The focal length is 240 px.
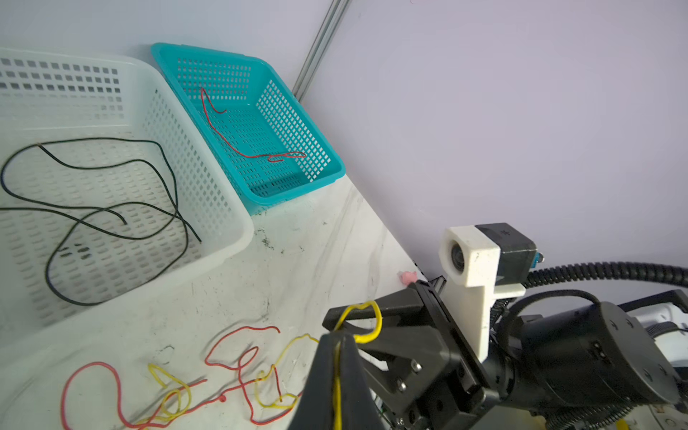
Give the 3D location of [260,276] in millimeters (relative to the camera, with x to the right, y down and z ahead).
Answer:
(-137, 106, 426)

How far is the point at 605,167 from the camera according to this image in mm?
458

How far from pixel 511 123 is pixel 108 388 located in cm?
76.9

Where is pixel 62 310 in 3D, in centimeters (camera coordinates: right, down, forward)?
(-31.4, 10.5, 27.5)

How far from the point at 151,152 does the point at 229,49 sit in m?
0.305

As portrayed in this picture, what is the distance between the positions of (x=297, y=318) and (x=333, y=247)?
173 mm

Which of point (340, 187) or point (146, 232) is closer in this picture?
point (146, 232)

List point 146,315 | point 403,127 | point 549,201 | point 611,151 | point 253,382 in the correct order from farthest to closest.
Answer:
point 403,127 → point 549,201 → point 611,151 → point 253,382 → point 146,315

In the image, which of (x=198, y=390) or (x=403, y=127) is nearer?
(x=198, y=390)

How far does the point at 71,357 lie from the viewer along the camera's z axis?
26.5 centimetres

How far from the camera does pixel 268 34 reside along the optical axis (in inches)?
23.56

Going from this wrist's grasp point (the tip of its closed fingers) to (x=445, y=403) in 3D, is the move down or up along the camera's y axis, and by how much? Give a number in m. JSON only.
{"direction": "down", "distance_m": 0.071}

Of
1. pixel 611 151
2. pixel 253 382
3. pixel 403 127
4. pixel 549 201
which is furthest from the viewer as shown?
pixel 403 127

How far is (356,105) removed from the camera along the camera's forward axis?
728 millimetres

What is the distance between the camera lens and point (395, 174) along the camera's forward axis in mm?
720

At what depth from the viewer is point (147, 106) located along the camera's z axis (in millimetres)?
409

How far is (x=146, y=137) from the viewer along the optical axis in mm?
425

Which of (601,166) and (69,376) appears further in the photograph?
(601,166)

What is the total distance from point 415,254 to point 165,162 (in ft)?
2.205

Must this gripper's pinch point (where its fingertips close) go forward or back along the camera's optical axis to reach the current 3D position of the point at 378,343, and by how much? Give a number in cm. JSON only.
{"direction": "forward", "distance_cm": 7.5}

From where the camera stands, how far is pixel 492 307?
173 mm

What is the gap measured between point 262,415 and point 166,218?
306mm

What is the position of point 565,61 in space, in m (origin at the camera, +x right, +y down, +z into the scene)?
(0.422, -0.261, 0.448)

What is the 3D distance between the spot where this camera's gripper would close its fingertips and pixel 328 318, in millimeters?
99

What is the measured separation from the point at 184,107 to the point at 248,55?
0.968 ft

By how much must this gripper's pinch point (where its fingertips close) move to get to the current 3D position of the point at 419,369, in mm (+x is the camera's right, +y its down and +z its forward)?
(57, 51, 73)

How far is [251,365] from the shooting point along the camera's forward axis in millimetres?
352
